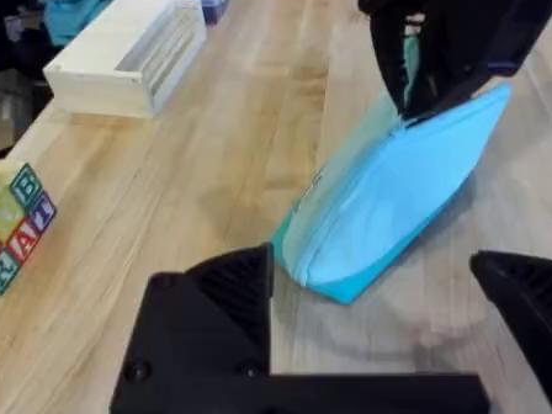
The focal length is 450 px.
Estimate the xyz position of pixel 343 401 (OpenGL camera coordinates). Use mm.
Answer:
(14, -42, -96)

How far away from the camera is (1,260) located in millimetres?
343

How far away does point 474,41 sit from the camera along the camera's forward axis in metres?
0.199

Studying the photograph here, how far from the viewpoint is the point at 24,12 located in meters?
2.301

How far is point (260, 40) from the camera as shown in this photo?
0.596 m

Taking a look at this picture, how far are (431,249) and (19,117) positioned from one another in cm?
205.9

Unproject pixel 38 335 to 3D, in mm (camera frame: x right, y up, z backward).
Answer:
(-170, -93, -321)

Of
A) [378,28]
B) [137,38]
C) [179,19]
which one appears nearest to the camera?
[378,28]

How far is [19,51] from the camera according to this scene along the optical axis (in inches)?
88.73

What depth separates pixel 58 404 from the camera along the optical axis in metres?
0.288

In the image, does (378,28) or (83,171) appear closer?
(378,28)

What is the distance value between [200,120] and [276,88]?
0.098 metres

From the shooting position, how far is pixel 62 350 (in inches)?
12.31

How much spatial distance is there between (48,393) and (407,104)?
29.1 centimetres

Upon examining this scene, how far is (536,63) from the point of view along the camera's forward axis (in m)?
0.520

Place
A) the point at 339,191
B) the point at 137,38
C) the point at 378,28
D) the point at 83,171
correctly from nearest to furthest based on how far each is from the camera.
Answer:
the point at 378,28 < the point at 339,191 < the point at 83,171 < the point at 137,38

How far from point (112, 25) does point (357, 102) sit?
0.984 ft

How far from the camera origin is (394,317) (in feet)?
1.032

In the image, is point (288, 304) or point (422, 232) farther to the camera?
point (422, 232)

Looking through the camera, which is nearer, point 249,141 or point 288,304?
point 288,304

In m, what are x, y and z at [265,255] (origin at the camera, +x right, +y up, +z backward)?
(-0.004, -0.018, -0.169)

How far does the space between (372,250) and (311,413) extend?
225mm

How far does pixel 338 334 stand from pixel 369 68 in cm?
34.4
